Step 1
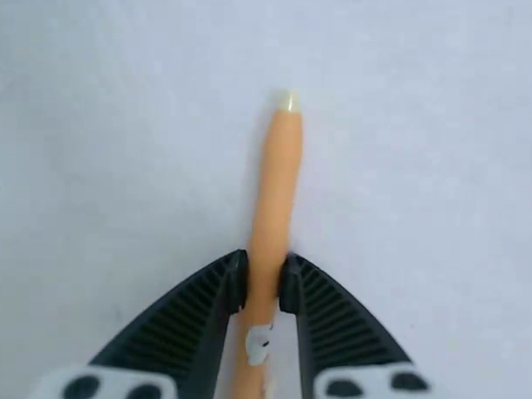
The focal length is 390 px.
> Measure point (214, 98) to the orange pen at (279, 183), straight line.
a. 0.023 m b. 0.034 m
b. 0.034 m
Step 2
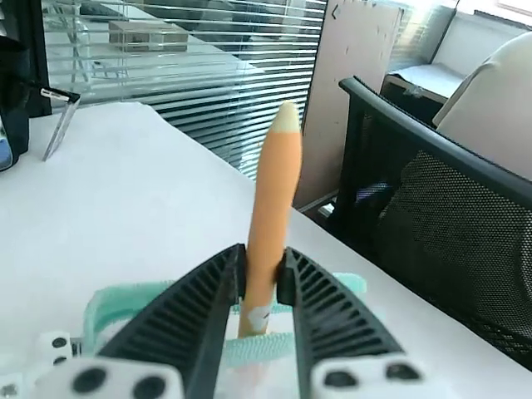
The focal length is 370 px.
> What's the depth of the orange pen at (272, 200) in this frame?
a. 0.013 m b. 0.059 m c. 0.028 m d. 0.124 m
d. 0.124 m
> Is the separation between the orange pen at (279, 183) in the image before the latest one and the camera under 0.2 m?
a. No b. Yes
b. Yes
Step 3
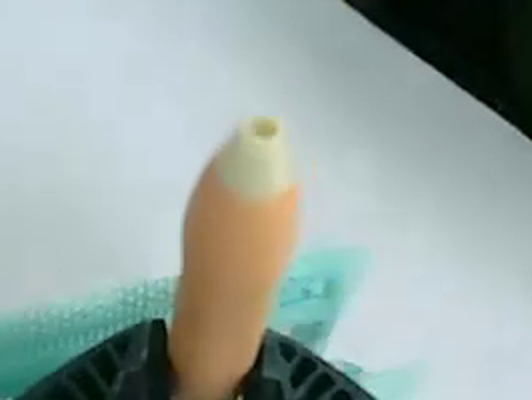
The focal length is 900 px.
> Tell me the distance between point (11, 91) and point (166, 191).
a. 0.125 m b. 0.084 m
b. 0.084 m
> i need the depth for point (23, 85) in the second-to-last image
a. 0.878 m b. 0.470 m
b. 0.470 m
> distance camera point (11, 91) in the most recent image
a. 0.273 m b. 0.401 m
b. 0.401 m
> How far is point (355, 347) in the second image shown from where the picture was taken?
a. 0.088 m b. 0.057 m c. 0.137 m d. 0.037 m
a. 0.088 m
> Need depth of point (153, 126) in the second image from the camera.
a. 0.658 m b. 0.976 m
a. 0.658 m
